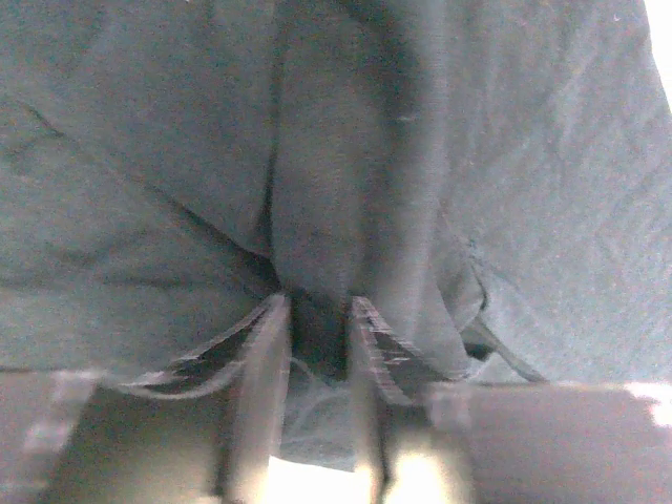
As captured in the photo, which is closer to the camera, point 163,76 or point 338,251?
point 163,76

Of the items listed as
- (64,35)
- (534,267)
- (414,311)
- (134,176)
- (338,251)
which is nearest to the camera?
(64,35)

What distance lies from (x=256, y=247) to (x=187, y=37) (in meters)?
0.068

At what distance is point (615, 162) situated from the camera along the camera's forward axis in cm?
20.5

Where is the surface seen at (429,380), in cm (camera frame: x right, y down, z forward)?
(1.8, 2.4, 7.8)

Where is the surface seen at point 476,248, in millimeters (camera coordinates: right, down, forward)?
(68, -3, 198)

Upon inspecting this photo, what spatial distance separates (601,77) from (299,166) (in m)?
0.140

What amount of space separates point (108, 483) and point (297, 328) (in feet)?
0.383

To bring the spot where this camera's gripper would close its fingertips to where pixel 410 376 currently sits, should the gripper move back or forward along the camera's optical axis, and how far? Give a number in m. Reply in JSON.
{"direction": "back", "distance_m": 0.073}

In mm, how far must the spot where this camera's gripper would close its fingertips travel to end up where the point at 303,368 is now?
30

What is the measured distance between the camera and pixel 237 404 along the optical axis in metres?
0.069

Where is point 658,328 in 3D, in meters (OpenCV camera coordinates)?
(0.251, 0.057, 0.314)

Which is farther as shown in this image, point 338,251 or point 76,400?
point 338,251

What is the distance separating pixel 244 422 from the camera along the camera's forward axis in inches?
2.89

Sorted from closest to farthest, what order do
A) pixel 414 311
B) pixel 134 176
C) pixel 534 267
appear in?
pixel 134 176 < pixel 414 311 < pixel 534 267

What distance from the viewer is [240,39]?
0.119 metres

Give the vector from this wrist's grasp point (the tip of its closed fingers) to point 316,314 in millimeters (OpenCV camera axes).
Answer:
(-1, 4, 1)

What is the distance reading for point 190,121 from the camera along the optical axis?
0.125 metres

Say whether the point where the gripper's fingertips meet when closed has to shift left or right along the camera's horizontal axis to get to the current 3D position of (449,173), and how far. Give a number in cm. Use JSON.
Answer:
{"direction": "right", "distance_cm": 5.4}

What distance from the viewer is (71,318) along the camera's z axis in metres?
0.141

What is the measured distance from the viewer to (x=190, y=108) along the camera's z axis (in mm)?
123

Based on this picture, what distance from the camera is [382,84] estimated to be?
5.20 inches

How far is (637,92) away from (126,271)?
23.1 centimetres

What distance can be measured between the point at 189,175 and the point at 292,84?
0.143 feet

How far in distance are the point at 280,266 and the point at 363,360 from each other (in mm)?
67

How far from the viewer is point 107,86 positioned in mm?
113

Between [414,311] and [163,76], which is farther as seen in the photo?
[414,311]
